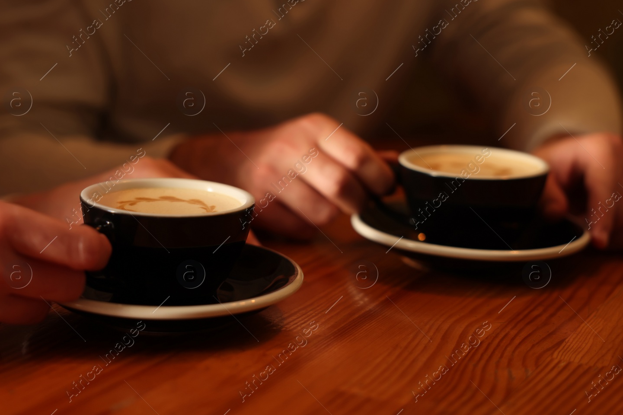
Prompt: In the real world, how long is the cup rim at (168, 183) in m?
Response: Probably 0.104m.

Prompt: What's the biggest dimension of the coffee with foam at (170, 200) in m?
Response: It comes to about 0.082m.

Prompt: For my lab report, what is the width of the black coffee cup at (166, 245) in m?
Response: Maybe 0.089m.

